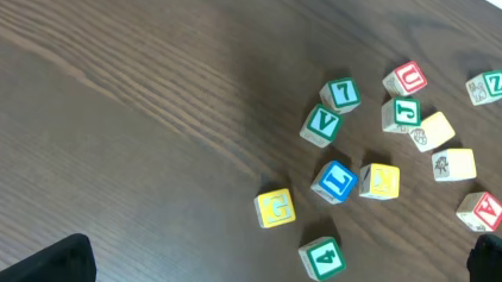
How far are the pincers' tips from the yellow cube seen at (274, 207)?
(A) 54.2 cm (B) 37.7 cm (C) 18.3 cm (D) 26.3 cm
Answer: (D) 26.3 cm
